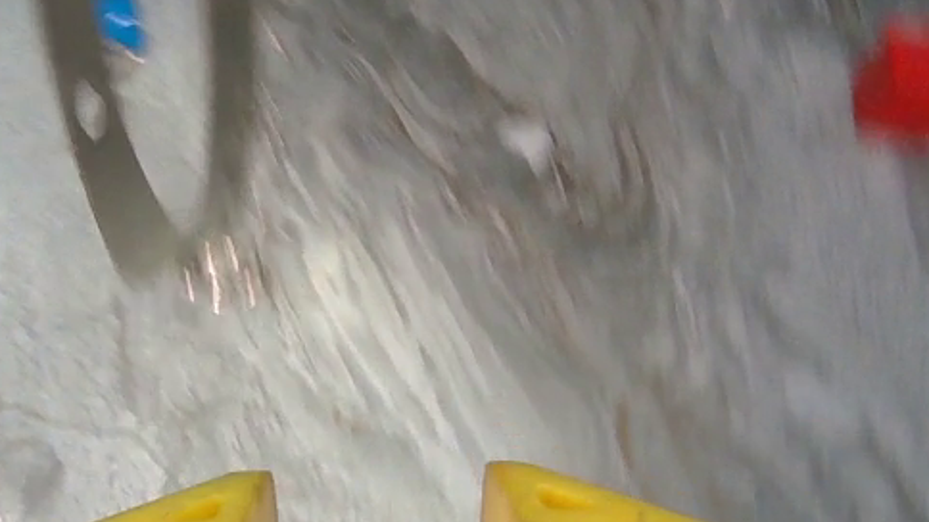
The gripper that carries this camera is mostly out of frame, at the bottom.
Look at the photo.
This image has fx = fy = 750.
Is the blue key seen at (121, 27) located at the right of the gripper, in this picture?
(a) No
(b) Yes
a
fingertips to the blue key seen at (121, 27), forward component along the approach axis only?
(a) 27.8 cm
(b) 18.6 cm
a
